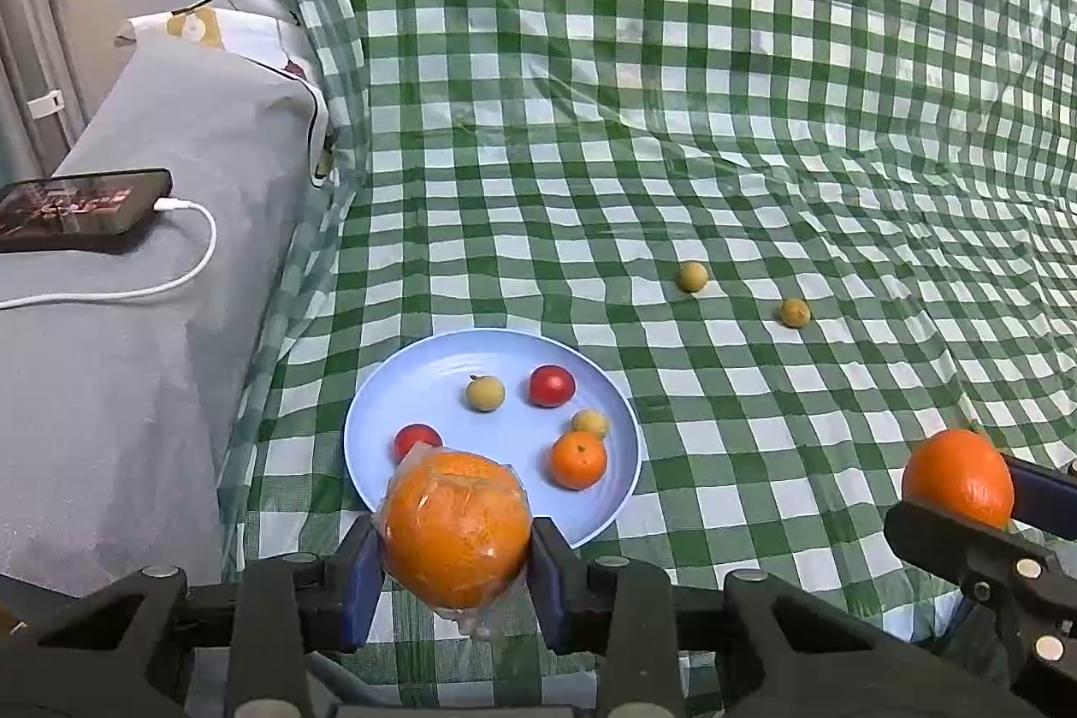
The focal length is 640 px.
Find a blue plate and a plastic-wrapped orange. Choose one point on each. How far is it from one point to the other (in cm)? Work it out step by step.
Blue plate: at (421, 382), depth: about 47.0 cm
Plastic-wrapped orange: at (454, 514), depth: about 13.1 cm
Difference across the image: about 3.6 cm
Depth difference = 47.0 - 13.1 = 33.9 cm
Straight-line distance = sqrt(difference across the image^2 + depth difference^2) = sqrt(3.6^2 + 33.9^2) = 34.1 cm
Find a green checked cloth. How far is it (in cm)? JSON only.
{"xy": [611, 47], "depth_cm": 68.1}
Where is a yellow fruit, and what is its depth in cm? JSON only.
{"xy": [592, 421], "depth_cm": 43.0}
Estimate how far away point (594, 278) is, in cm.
57.0
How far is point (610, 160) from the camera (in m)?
0.70
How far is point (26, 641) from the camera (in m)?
0.07
